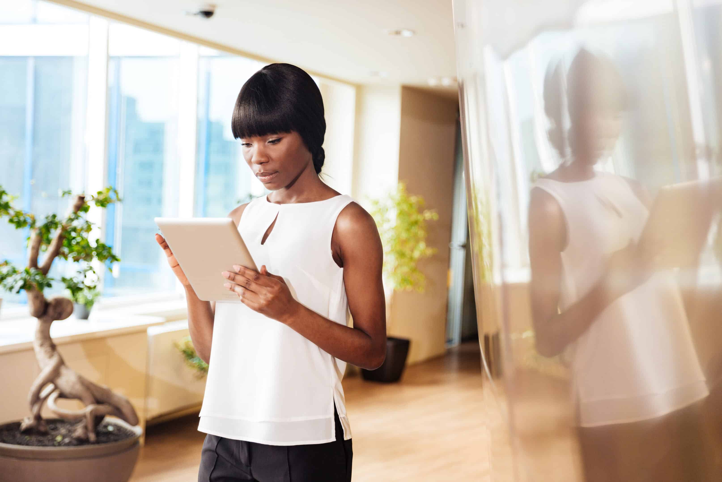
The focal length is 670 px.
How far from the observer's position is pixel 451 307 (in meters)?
7.09

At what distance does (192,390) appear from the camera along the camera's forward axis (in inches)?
152

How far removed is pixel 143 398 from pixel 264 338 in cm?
272

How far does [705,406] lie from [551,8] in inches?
11.6

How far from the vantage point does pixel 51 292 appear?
146 inches

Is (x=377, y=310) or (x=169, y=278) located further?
(x=169, y=278)

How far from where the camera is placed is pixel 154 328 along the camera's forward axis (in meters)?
3.75

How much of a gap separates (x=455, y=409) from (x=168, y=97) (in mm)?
2844

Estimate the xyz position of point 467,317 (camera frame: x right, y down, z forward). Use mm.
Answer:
(1164, 842, 7391)

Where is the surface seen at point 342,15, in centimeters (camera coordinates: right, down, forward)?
(-10, -119, 357)

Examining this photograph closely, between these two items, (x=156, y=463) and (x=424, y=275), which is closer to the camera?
(x=156, y=463)

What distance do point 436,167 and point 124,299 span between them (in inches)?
124

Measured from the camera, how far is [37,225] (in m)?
2.78

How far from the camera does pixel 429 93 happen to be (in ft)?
19.7

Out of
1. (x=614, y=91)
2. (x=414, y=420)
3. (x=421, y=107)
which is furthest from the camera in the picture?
(x=421, y=107)

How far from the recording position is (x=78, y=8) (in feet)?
11.3

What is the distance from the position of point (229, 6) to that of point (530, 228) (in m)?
3.31

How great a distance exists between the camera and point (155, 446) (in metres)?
3.59

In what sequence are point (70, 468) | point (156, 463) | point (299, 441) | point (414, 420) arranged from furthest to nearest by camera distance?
point (414, 420), point (156, 463), point (70, 468), point (299, 441)

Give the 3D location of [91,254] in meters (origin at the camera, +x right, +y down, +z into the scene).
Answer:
(-1.01, 0.05, 2.53)

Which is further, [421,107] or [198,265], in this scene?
[421,107]

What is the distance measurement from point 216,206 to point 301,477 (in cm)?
411

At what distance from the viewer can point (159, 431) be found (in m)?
3.86
